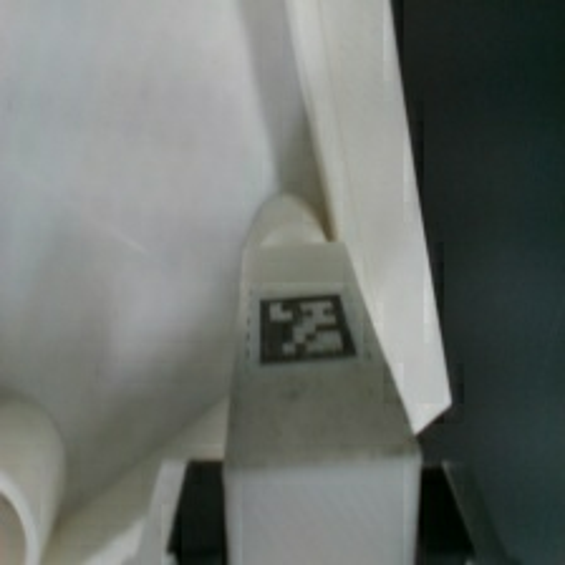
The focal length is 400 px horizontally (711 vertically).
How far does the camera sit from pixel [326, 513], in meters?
0.064 meters.

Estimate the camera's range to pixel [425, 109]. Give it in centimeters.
15.4 centimeters.

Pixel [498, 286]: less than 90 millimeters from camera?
No.

